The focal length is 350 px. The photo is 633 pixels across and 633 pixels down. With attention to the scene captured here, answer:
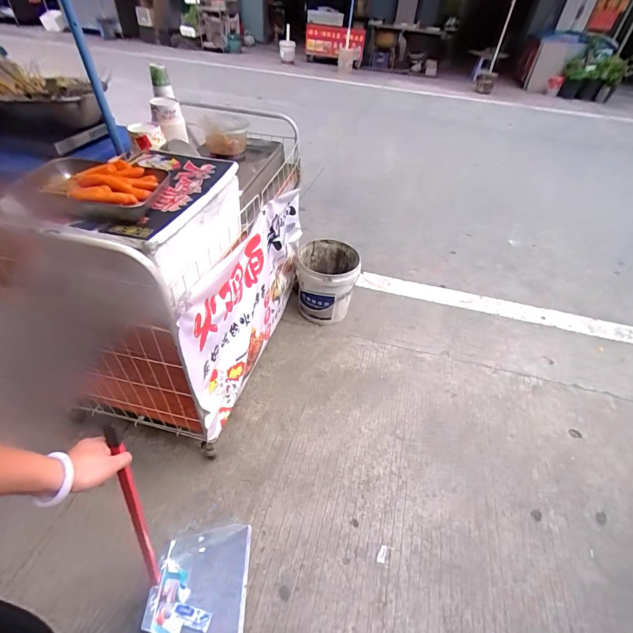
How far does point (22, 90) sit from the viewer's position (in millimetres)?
1259

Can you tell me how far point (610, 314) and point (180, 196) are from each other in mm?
2457

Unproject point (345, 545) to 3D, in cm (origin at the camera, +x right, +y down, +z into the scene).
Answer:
(8.8, 69.7, 107.8)

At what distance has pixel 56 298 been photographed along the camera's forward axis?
0.82 metres

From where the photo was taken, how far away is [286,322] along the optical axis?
5.799 feet

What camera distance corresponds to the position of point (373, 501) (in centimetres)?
118.3

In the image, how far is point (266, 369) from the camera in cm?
152.4

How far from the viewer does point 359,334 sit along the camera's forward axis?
5.852 feet

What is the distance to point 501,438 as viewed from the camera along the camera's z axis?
1.40 meters

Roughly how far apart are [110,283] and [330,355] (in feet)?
3.40

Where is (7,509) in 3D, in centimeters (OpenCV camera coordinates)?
(-88.0, 55.1, 100.9)

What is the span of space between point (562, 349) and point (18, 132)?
2543mm

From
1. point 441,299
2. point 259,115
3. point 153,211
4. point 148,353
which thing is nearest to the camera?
point 153,211

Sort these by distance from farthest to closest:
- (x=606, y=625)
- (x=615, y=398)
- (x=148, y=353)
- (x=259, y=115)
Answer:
(x=615, y=398), (x=259, y=115), (x=606, y=625), (x=148, y=353)

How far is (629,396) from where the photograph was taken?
63.03 inches

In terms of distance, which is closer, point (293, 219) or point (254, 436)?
point (254, 436)

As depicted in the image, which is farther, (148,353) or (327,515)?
(327,515)

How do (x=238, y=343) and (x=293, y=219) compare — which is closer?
(x=238, y=343)

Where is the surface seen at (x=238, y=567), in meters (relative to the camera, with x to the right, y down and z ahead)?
(-0.200, 0.641, 0.904)

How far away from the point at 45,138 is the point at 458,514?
6.518 ft

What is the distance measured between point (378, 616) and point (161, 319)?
3.192 ft

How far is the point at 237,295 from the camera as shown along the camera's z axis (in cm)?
106.8

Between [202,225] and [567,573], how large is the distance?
1.44 metres
